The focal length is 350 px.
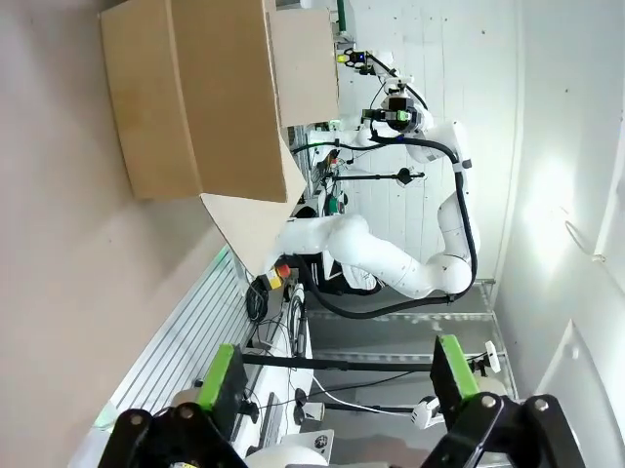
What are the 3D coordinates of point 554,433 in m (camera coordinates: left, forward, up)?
(-0.068, 0.069, -0.052)

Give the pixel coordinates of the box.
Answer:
(196, 97)

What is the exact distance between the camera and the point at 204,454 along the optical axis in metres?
0.085

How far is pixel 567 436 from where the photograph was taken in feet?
0.218

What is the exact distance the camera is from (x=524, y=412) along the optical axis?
8.3 cm

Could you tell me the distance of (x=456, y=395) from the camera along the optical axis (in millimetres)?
100

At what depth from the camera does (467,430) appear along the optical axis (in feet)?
0.257

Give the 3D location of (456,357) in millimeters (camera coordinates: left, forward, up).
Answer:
(-54, 114, -41)

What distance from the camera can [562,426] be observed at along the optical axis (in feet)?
0.231

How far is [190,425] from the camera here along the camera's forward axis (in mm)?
90

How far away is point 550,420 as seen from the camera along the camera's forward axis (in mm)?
73
